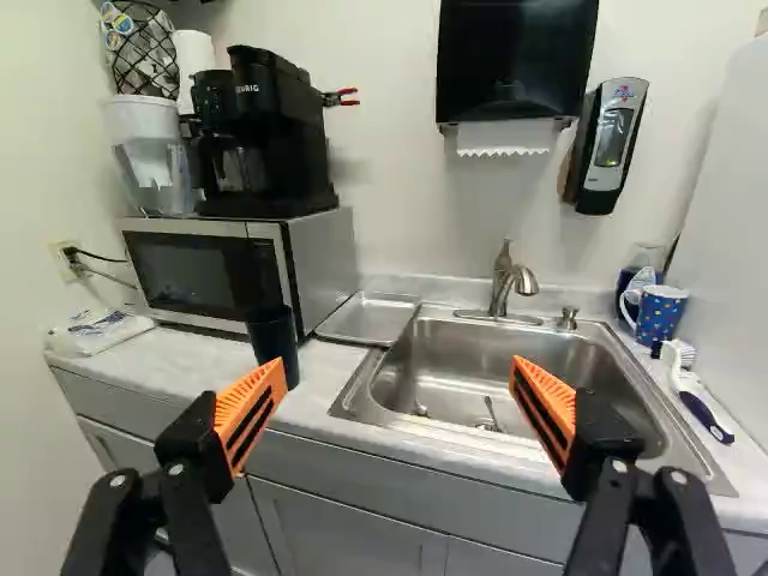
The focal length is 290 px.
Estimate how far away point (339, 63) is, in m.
0.834
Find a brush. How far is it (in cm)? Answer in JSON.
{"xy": [700, 406], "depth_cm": 49.9}
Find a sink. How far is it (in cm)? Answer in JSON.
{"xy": [438, 424], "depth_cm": 50.8}
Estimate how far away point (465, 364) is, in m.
0.895
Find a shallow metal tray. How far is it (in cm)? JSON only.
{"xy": [370, 318], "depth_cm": 89.2}
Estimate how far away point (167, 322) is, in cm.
86.2
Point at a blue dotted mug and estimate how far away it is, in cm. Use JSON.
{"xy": [659, 316], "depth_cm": 68.2}
